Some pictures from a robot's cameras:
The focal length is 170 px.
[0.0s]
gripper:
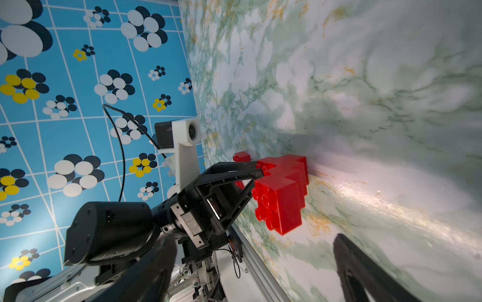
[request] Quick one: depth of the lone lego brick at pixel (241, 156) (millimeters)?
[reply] 297 mm
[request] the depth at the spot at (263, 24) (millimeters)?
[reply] 205 mm
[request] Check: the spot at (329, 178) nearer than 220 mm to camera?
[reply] Yes
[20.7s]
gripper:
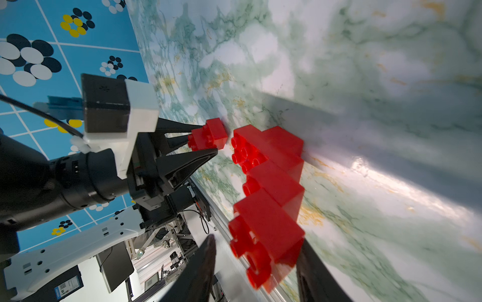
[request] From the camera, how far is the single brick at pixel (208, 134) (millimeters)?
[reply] 225 mm
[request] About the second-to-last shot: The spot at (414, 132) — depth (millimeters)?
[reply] 103 mm
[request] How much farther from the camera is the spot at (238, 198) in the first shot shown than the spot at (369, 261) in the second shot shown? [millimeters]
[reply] 80 mm
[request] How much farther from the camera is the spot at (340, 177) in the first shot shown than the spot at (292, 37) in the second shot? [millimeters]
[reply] 37 mm
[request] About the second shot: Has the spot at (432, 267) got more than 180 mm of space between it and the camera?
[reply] No
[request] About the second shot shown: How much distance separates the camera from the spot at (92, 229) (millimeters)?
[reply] 374 mm
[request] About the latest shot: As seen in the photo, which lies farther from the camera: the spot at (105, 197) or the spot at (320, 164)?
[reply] The spot at (105, 197)
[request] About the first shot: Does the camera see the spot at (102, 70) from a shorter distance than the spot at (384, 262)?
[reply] No
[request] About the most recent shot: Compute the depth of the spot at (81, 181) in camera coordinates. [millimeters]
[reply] 172 mm
